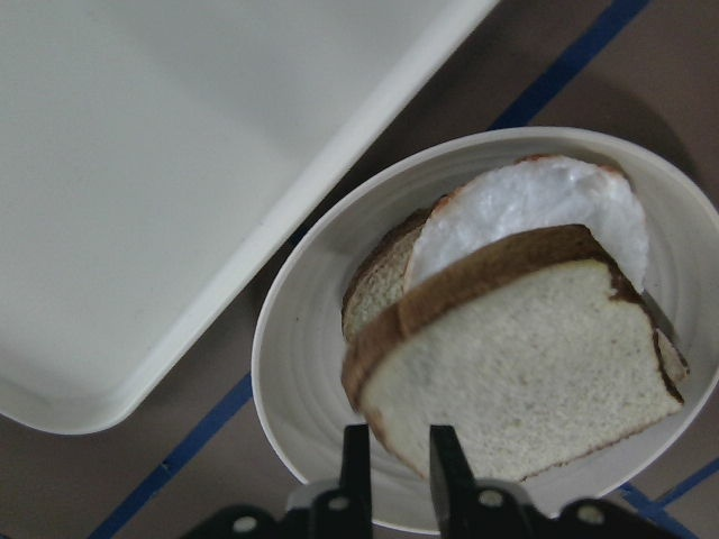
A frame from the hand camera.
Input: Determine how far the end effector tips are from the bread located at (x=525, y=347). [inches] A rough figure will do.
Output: 2 inches.
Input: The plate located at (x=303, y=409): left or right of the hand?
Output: Left.
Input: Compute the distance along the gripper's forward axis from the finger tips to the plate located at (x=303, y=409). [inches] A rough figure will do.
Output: 3 inches.
